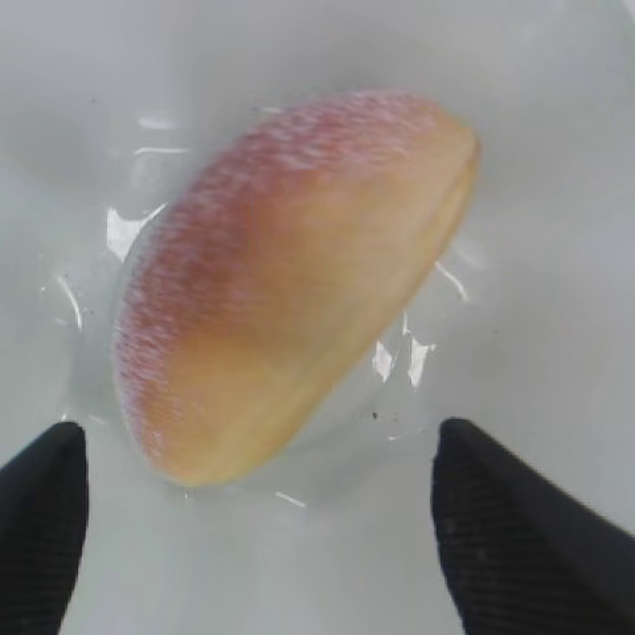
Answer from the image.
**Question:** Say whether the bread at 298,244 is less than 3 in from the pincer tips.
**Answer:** yes

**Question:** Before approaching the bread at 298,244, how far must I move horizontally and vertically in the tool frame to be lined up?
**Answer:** 0.3 in to the right, 1.3 in up

